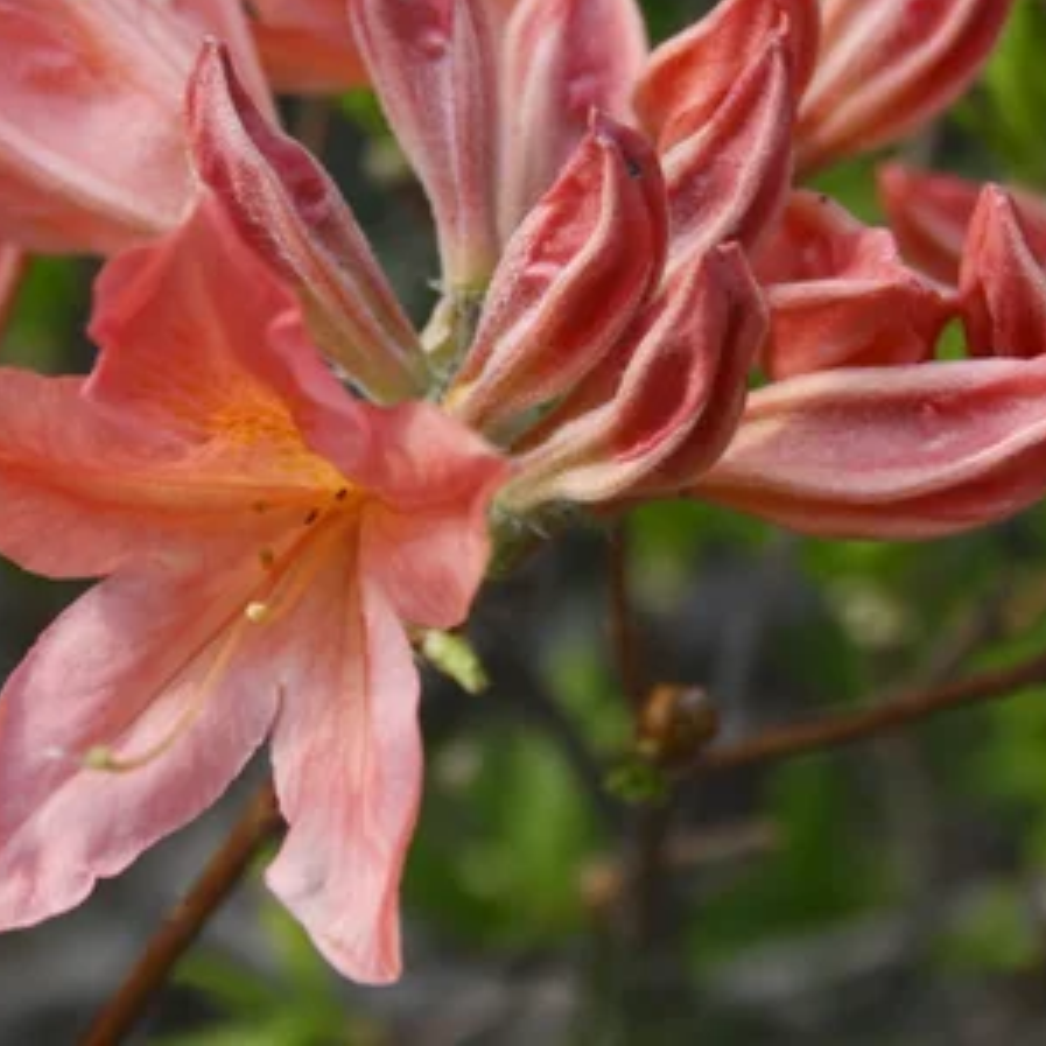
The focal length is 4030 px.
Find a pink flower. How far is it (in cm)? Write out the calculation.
Pixel: (197, 592)
Endpoints: (204, 201), (344, 970)
Size in pixels = √((344 - 204)² + (970 - 201)²) = 782 px
Physical size ≈ 5.1 cm
Distance = focal length · physical size / size in pixels = 4030 · 5.1 / 782 = 26.3 cm
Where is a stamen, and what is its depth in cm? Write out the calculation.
Pixel: (225, 648)
Endpoints: (124, 771), (337, 509)
Size in pixels = √((337 - 124)² + (771 - 509)²) = 338 px
Physical size ≈ 2.3 cm
Distance = focal length · physical size / size in pixels = 4030 · 2.3 / 338 = 27.4 cm
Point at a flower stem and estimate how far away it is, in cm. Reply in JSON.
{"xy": [897, 711], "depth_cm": 30.1}
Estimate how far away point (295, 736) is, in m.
0.266
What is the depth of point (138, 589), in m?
0.269
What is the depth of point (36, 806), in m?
0.260
